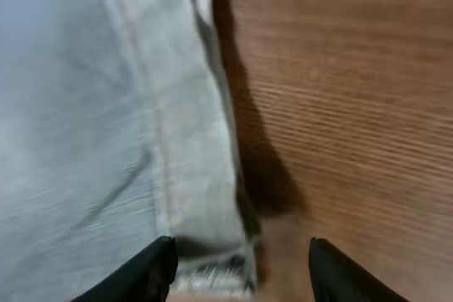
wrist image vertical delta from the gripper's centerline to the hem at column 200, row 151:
up 19 millimetres
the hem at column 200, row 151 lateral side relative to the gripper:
left
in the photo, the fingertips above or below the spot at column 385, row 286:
above
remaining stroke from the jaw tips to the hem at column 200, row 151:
40 millimetres
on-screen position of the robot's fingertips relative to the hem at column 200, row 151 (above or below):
below
